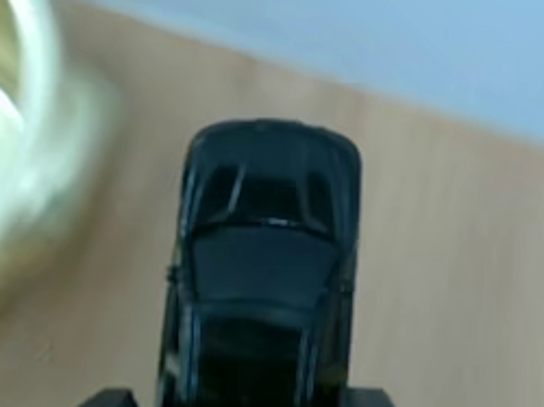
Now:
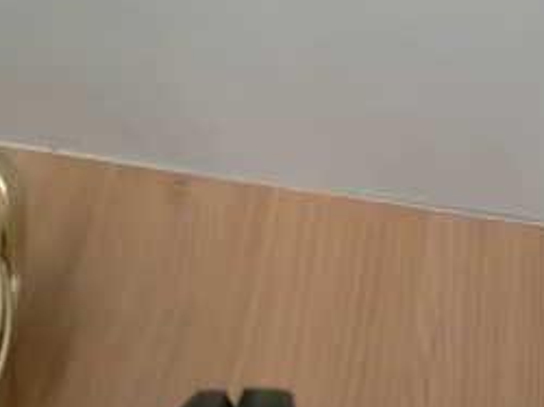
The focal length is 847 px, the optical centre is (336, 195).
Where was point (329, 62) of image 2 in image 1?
out of view
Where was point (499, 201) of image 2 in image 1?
out of view
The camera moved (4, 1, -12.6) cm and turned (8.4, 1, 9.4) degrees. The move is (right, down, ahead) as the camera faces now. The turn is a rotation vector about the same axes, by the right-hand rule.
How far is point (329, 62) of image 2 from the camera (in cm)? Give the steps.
In image 1: out of view, so can't triangulate
Depth by eye ≈ 36.0 cm
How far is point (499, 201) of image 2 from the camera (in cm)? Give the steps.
In image 1: out of view, so can't triangulate
Depth by eye ≈ 42.4 cm
